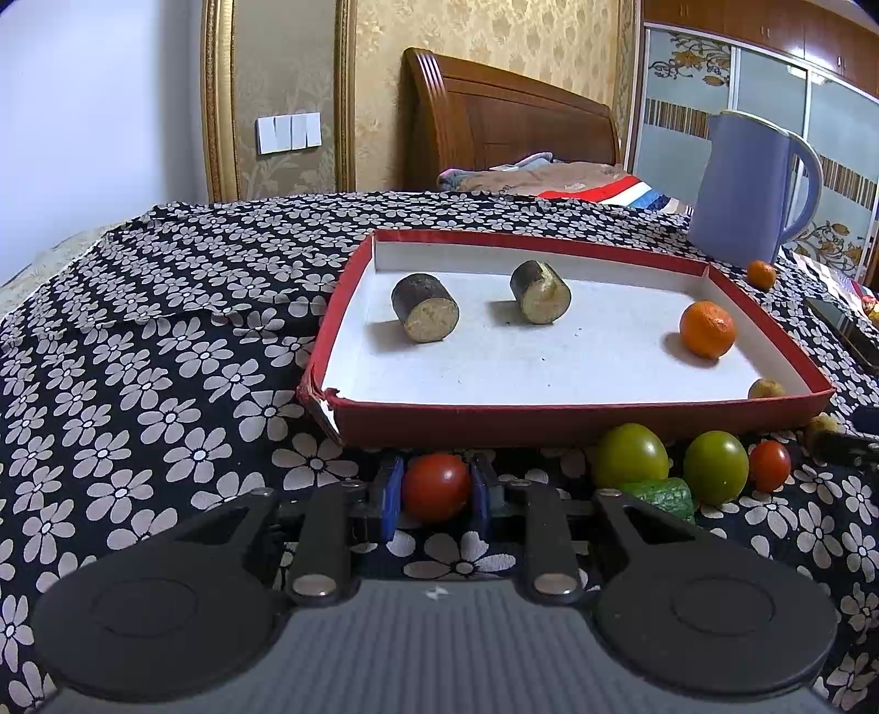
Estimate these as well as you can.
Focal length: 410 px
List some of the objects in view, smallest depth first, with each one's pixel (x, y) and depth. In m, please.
1. green cucumber piece: [672, 495]; 0.124 m
2. green round fruit: [716, 465]; 0.146 m
3. green round fruit: [627, 452]; 0.151 m
4. small brown fruit: [761, 388]; 0.196 m
5. orange tangerine: [707, 330]; 0.238 m
6. white red-rimmed tray: [617, 356]; 0.248 m
7. purple pitcher: [741, 207]; 0.436 m
8. white wall switch: [267, 142]; 0.800 m
9. white wall switch: [282, 124]; 0.808 m
10. white wall switch: [298, 126]; 0.840 m
11. white wall switch: [312, 120]; 0.862 m
12. wooden bed headboard: [469, 115]; 1.191 m

